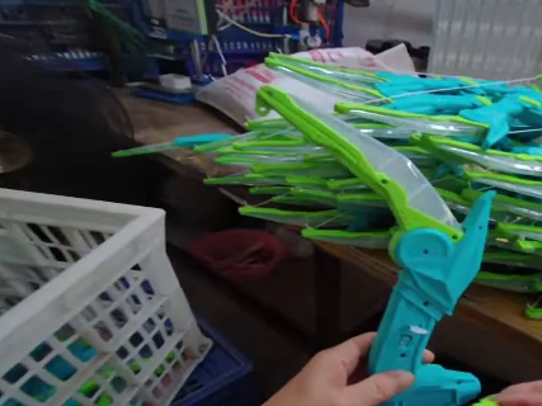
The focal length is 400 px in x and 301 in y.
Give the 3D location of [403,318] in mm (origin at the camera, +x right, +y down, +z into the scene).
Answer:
(94, 112, 274)

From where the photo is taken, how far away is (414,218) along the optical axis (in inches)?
10.80

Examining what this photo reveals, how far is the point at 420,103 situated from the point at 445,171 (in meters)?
0.13

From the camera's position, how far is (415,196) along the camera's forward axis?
0.923 feet

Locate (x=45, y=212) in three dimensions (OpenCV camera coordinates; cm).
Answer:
(-27.6, 2.3, 66.3)

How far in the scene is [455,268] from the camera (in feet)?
0.87

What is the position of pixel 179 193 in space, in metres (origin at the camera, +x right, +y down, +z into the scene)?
(-0.324, -0.039, 1.810)

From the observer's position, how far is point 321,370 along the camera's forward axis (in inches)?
10.87

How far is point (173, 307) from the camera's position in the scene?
71.1cm

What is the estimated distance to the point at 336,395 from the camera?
0.828 feet

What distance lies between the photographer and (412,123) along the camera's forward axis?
46.6 cm

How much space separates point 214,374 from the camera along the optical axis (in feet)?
2.56

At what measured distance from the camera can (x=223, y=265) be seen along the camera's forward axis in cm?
163.0

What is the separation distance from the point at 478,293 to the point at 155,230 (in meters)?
0.46
